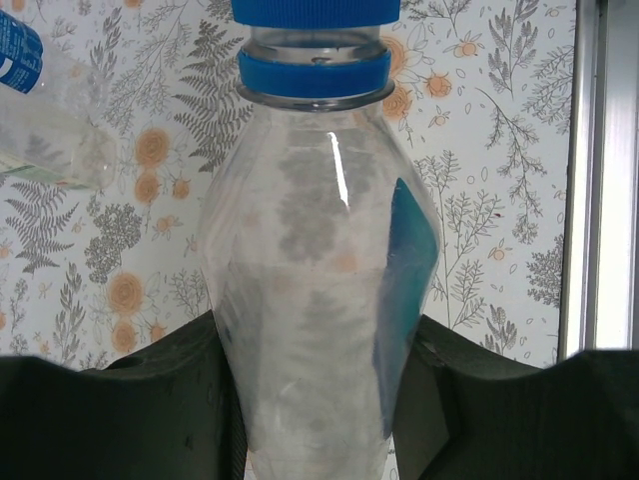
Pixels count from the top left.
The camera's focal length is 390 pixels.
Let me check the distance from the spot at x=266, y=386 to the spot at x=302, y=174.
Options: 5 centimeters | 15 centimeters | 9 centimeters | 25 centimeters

5 centimeters

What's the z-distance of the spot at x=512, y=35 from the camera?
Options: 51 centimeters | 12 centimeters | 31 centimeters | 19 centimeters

31 centimeters

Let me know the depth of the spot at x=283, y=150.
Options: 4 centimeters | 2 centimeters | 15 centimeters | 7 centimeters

7 centimeters

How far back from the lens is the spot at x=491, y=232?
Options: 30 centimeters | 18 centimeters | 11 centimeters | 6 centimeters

30 centimeters

